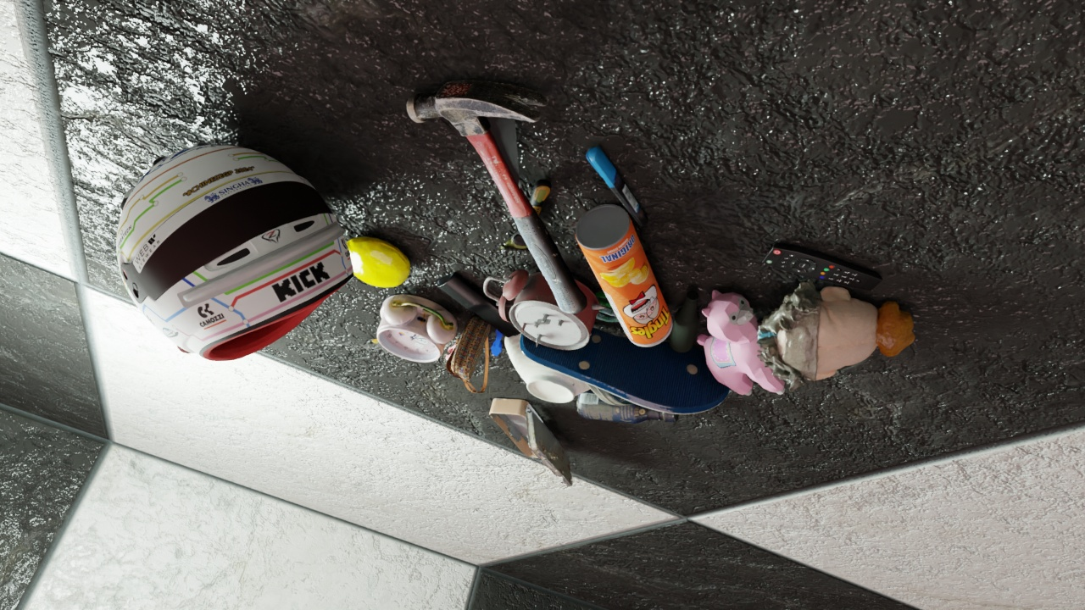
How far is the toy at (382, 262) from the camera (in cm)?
105.0
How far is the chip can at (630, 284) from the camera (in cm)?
92.1
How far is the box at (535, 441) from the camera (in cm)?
145.7
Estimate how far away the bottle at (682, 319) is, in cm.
99.7
